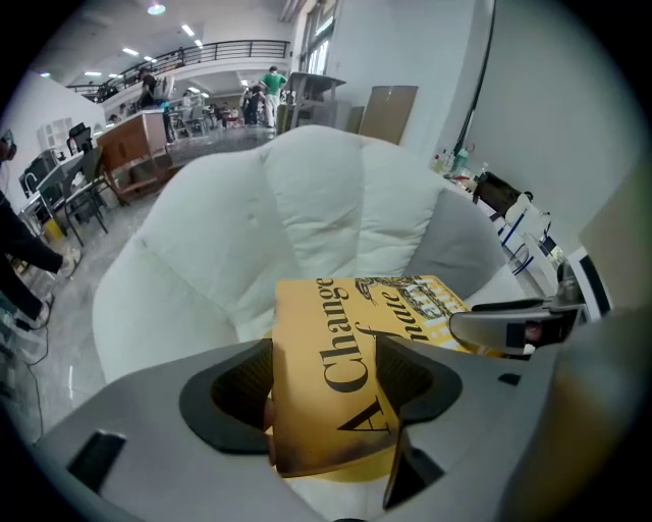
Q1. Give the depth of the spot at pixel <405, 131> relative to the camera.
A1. 94.8 cm

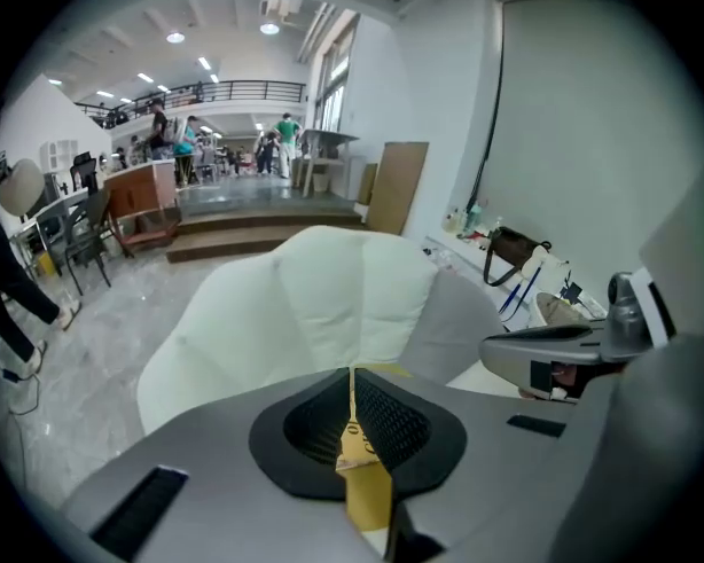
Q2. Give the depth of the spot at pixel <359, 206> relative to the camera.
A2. 205.8 cm

